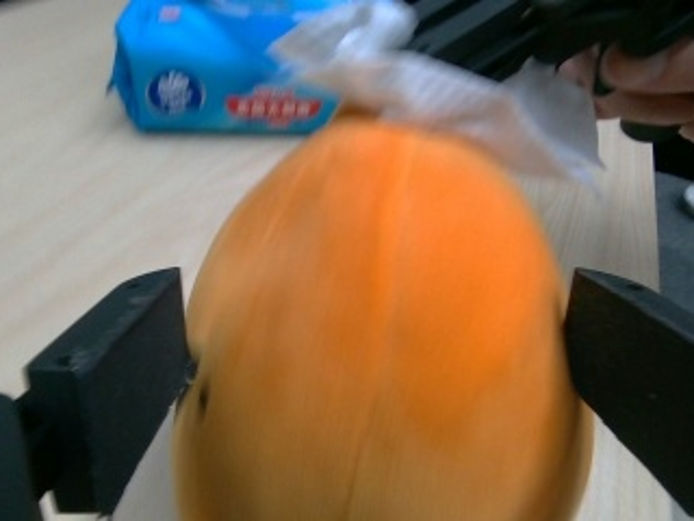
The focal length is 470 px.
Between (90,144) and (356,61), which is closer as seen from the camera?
(356,61)

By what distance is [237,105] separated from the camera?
0.300 meters

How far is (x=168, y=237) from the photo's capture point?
247mm

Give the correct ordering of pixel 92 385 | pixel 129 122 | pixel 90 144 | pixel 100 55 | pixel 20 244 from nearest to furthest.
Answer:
pixel 92 385 → pixel 20 244 → pixel 90 144 → pixel 129 122 → pixel 100 55

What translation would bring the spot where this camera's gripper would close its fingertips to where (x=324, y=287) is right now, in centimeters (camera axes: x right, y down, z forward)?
(-1.1, -0.2, -1.3)

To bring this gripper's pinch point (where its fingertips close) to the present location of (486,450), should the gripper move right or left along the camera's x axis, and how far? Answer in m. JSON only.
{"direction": "right", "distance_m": 0.018}

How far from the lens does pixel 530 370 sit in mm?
89

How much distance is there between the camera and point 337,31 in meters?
0.123

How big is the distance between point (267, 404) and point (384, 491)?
0.024 m

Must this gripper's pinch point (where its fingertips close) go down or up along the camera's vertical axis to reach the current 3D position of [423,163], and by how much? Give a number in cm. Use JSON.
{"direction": "up", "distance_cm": 2.8}

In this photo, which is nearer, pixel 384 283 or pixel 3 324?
pixel 384 283

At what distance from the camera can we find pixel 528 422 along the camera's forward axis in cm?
8.6

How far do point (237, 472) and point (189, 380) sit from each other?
0.068ft

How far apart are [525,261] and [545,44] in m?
0.069

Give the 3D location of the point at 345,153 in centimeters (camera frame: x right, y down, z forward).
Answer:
(0.0, -2.4, 10.7)

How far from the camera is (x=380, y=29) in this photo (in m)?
0.119

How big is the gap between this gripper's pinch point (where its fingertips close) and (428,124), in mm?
49

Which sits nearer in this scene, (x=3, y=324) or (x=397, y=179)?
(x=397, y=179)

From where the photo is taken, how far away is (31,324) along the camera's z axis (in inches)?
7.94

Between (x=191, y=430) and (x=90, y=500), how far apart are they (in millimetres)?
26

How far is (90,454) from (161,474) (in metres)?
0.118

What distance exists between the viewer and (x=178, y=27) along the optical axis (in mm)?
280

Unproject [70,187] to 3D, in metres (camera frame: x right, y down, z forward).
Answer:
(-0.161, -0.042, 0.268)

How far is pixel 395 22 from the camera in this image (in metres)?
0.119

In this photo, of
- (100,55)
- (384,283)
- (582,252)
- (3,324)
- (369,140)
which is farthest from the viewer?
(100,55)

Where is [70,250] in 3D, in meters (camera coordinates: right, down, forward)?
(-0.141, -0.005, 0.234)

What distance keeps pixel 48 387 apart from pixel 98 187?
0.801ft
